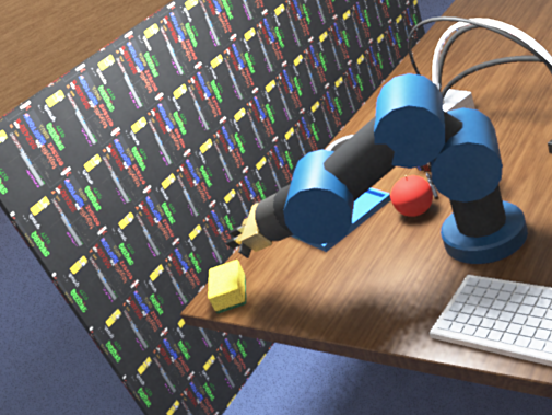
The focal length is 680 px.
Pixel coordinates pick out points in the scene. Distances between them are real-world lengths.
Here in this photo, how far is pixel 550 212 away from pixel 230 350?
104.2cm

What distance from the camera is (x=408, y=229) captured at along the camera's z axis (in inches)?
47.94

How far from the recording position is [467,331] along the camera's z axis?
0.94m

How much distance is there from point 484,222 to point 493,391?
0.72 metres

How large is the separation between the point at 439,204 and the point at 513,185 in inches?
5.16

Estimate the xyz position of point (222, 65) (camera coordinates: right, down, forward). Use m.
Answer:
(-0.143, -0.379, 1.828)

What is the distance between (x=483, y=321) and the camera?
0.94 meters

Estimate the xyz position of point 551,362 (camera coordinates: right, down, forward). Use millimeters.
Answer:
(350, 197, 855)

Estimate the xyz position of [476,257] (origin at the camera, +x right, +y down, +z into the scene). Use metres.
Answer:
(0.314, 0.079, 1.062)

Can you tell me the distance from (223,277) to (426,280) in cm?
36.8

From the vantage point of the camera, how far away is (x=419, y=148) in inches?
38.67

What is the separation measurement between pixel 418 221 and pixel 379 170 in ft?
0.85

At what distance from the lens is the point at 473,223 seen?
1.06 m

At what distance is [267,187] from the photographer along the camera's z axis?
1990mm

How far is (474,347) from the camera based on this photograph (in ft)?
3.04

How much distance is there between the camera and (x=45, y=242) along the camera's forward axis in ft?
4.68

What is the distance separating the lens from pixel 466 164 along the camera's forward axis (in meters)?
0.98
